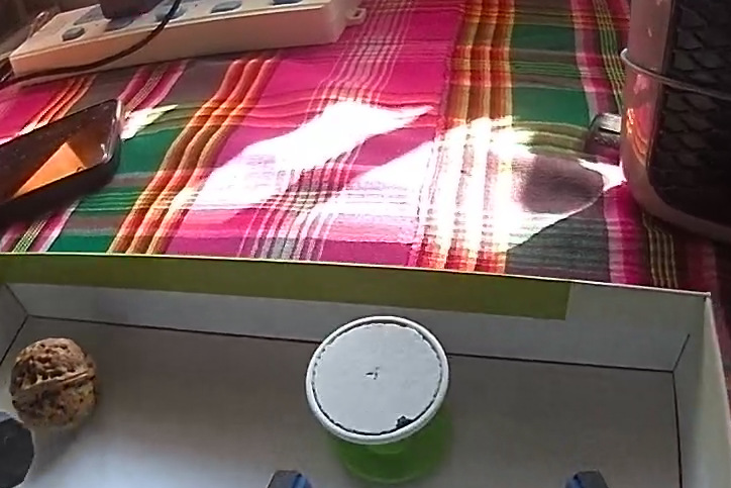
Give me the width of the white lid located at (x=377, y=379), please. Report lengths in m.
0.033 m.
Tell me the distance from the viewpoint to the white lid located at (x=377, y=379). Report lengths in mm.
145 mm.
